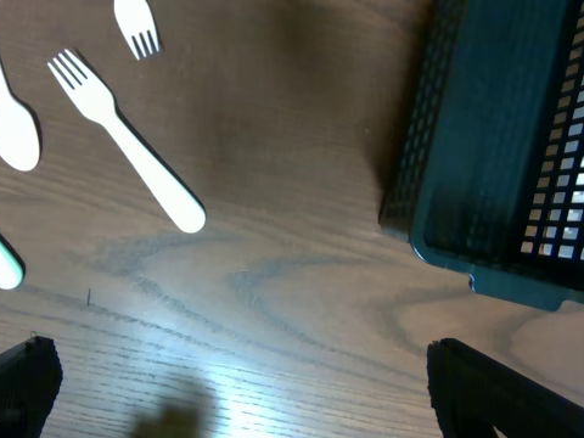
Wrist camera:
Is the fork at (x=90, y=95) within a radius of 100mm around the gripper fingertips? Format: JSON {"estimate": false}
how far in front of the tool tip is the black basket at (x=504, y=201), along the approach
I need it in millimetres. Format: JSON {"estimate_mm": 208}
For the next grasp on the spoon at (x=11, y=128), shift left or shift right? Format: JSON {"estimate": "left"}
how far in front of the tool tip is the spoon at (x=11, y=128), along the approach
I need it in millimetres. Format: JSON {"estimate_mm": 219}
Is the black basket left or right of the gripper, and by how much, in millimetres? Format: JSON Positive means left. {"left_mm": -206}
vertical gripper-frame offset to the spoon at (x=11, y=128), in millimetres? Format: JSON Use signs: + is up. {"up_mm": 5}
